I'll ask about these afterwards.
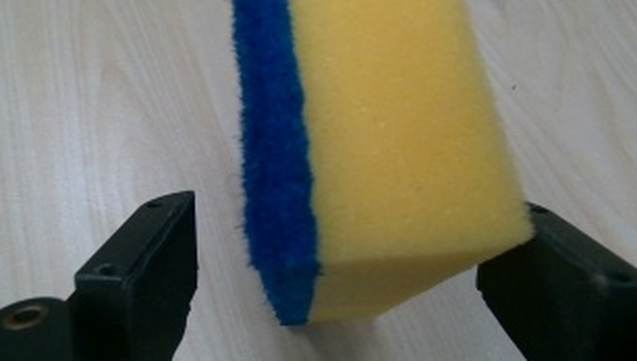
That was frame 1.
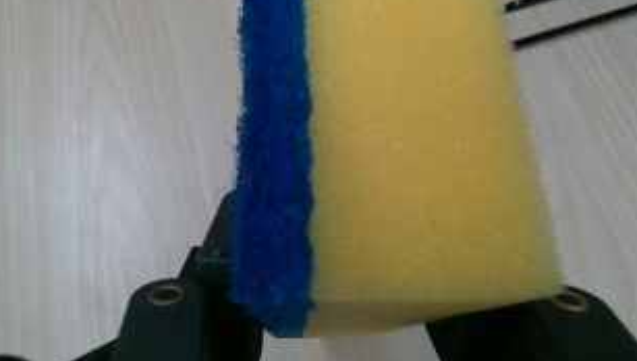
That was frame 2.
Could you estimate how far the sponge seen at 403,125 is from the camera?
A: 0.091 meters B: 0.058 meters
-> B
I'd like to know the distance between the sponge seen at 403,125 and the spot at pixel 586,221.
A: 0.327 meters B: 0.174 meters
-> B
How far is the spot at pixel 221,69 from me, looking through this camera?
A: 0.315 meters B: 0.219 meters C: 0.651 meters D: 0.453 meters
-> B
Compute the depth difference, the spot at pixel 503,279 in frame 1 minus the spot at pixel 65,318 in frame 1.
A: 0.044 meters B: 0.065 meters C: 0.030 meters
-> C
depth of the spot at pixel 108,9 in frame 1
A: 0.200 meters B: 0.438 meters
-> A
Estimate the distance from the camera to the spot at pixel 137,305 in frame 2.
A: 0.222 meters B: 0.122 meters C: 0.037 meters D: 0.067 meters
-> D
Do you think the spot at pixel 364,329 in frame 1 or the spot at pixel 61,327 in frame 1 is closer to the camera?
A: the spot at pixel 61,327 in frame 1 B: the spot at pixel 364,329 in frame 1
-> A
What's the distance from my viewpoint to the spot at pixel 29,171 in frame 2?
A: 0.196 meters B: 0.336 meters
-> A
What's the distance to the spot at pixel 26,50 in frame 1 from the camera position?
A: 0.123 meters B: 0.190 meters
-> B
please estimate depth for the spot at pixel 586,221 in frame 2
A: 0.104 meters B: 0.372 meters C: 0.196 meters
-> C
